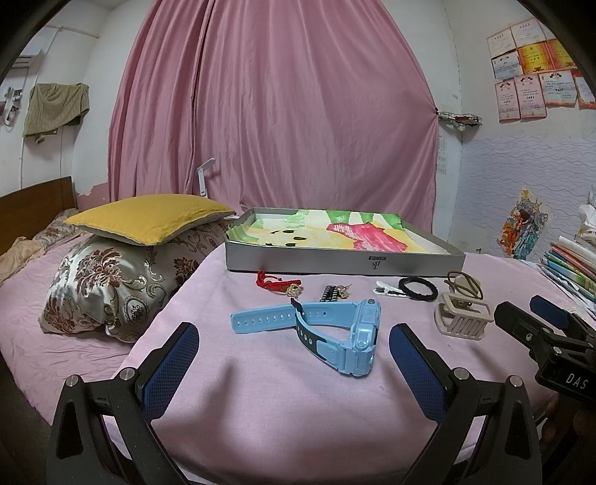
[INFO] more remote of the pink curtain at pixel (276, 112) and point (363, 316): The pink curtain at pixel (276, 112)
[INFO] the white clip at pixel (386, 289) camera distance: 24 centimeters
[INFO] the shallow grey box at pixel (335, 263) depth from viewpoint: 27 centimeters
[INFO] depth of point (283, 369): 14 centimeters
